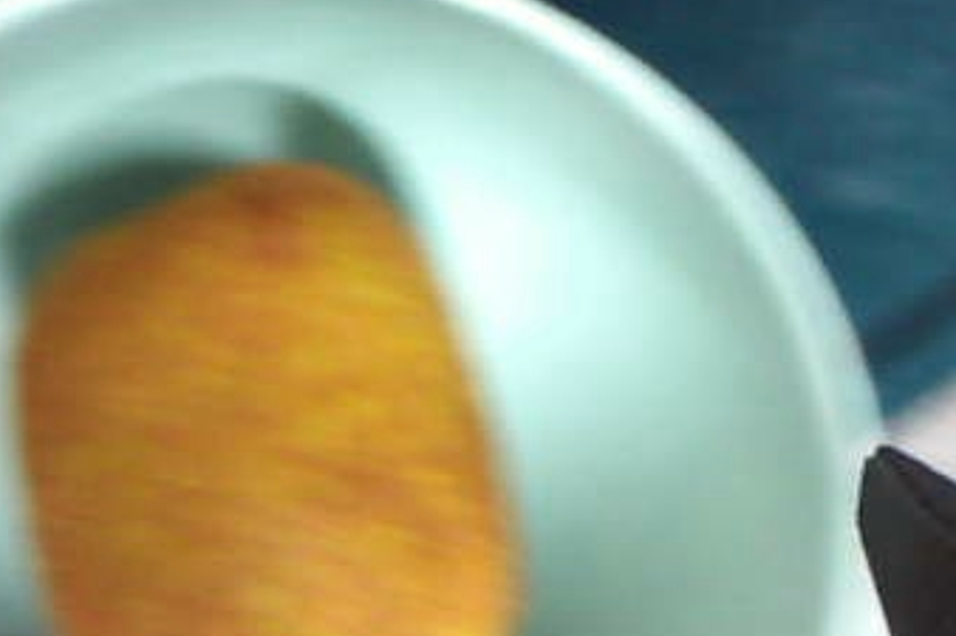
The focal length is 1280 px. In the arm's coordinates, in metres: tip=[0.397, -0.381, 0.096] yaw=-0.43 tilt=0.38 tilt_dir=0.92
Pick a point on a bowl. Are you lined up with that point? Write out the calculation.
Bowl: pixel (657, 337)
Where the gripper would land: (386, 450)
Gap right in the image ≈ 0.035 m
Gap up in the image ≈ 0.010 m
Image right, in the arm's axes = (cos(yaw), sin(yaw)) = (cos(-0.43), sin(-0.43)) = (0.909, -0.417)
Image up, in the arm's axes = (-sin(yaw), cos(yaw)) = (0.417, 0.909)
Move = gap right × image right + gap up × image up = 0.035 × (0.909, -0.417) + 0.010 × (0.417, 0.909) = (0.036, -0.006) m
New position = tip + move = (0.397, -0.381) + (0.036, -0.006) = (0.433, -0.387) m
Length of the move = √(0.036² + (-0.006)²) = 0.036 m
Lined up (within 0.02 m)? 0.036 ≥ 0.02, so no
